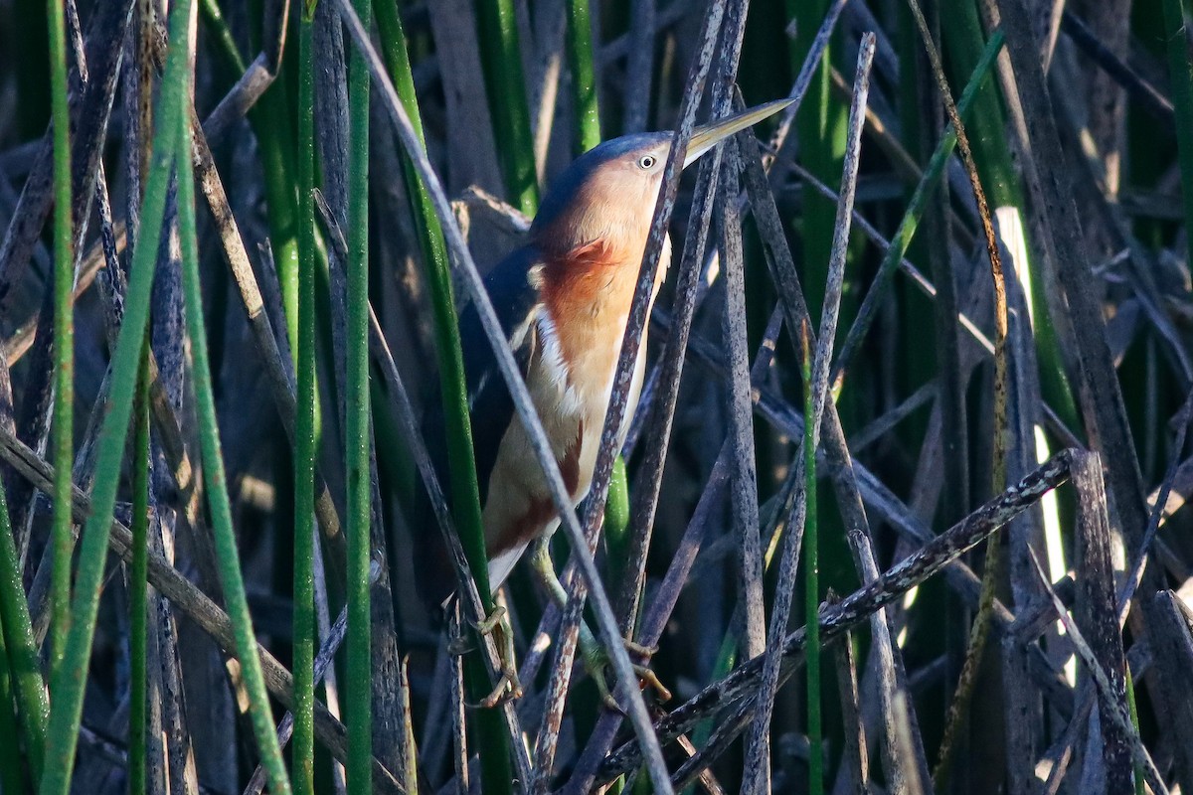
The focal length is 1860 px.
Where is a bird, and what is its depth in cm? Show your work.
Location: (566, 338)
Edges: (489, 580), (646, 132)
Size in the image = √((646 − 489)² + (580 − 132)²) = 475 px
Actual size ≈ 19.5 cm
Depth = focal length × actual size / size in the image = 1860 × 19.5 / 475 = 76.4 cm
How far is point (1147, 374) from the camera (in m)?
0.807
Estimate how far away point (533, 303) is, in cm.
75.3
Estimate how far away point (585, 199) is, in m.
0.752
